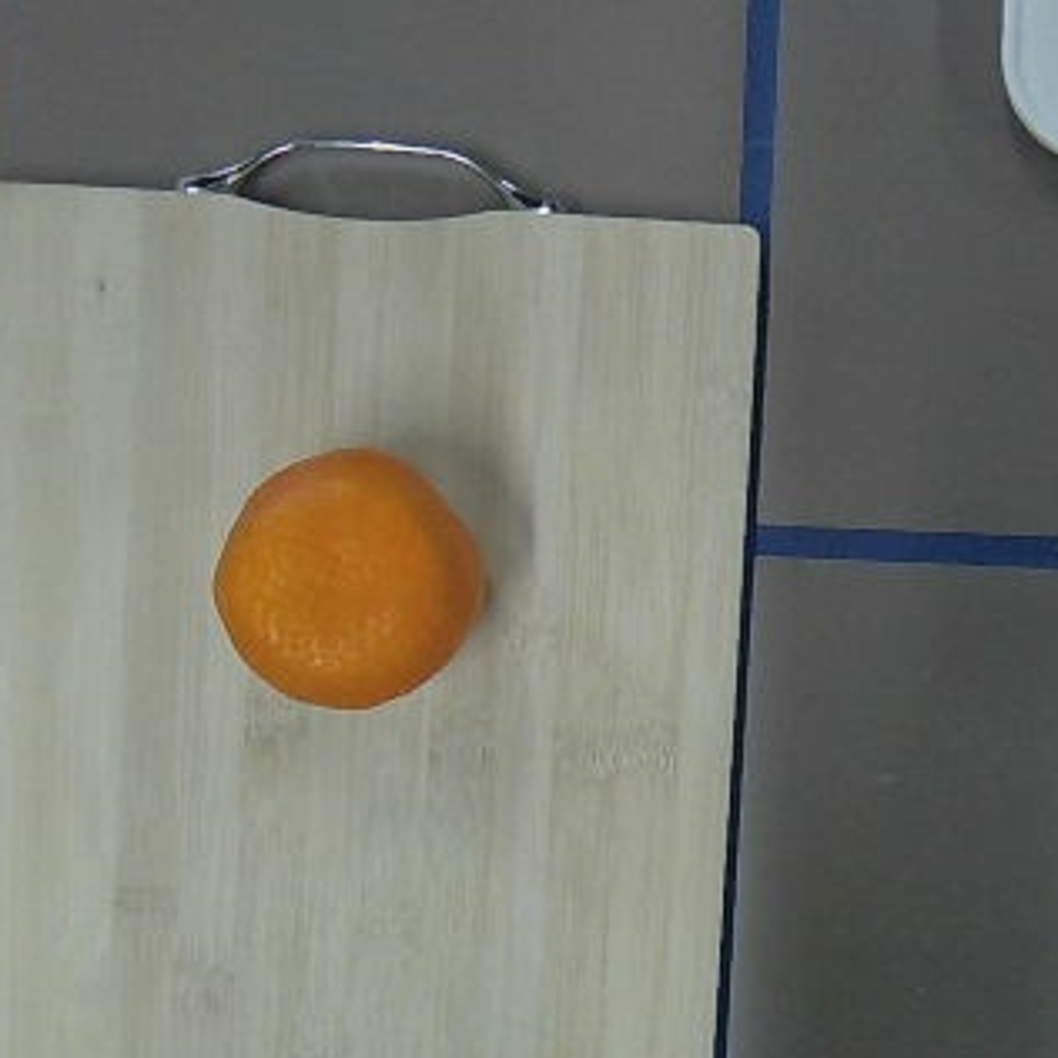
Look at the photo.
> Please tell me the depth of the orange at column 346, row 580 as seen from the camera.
around 414 millimetres
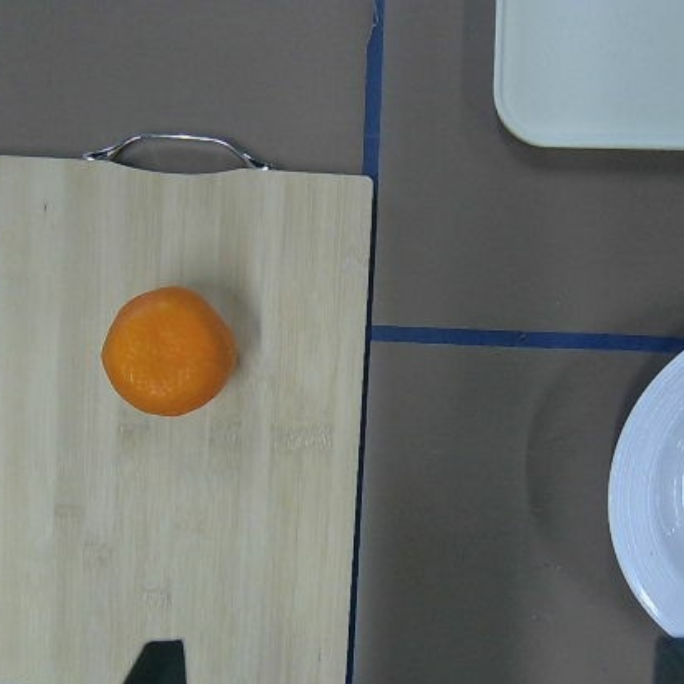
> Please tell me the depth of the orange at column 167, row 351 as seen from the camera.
around 411 millimetres
